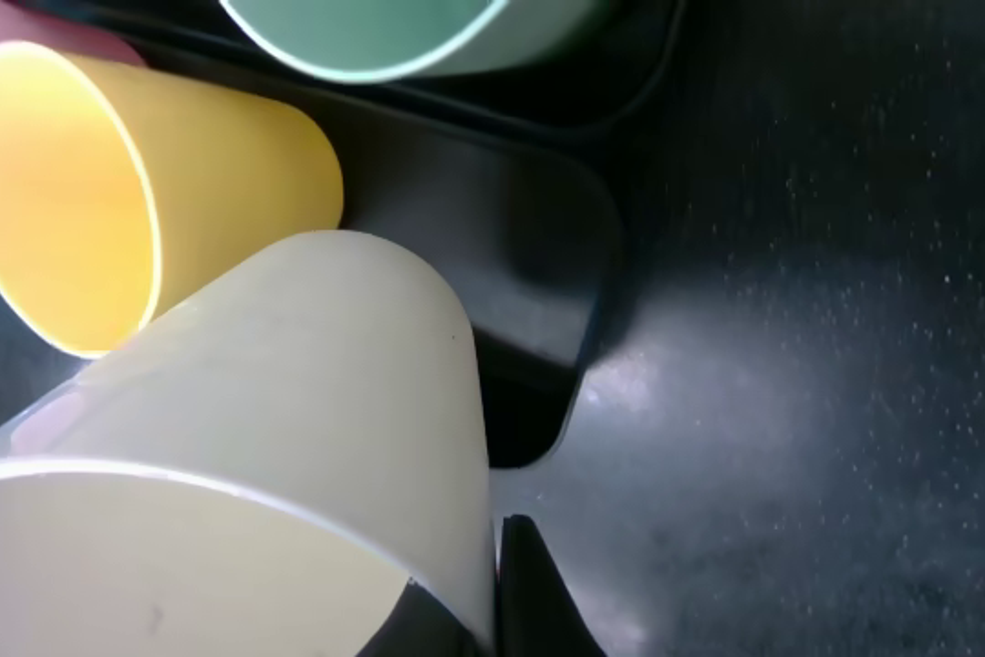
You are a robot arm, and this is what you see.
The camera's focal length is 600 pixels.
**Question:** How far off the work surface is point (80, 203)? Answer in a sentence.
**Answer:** Relative to the work surface, the height of point (80, 203) is 0.062 meters.

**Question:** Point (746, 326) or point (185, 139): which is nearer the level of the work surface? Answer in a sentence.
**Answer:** The one that's lower is point (746, 326).

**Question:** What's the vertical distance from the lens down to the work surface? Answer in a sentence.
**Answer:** The lens's height over the work surface is 0.178 meters.

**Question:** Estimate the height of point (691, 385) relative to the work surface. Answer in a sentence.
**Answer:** Relative to the work surface, the height of point (691, 385) is 0.000 meters.

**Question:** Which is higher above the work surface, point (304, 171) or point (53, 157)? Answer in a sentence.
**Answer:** The one that's higher is point (53, 157).

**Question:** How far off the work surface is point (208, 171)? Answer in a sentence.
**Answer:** Measured up from the work surface, point (208, 171) is at 0.067 meters.

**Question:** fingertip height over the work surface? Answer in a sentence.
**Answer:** The fingertips are 0.104 meters off the work surface.

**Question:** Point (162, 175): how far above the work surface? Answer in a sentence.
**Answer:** Point (162, 175) is 0.082 meters above the work surface.

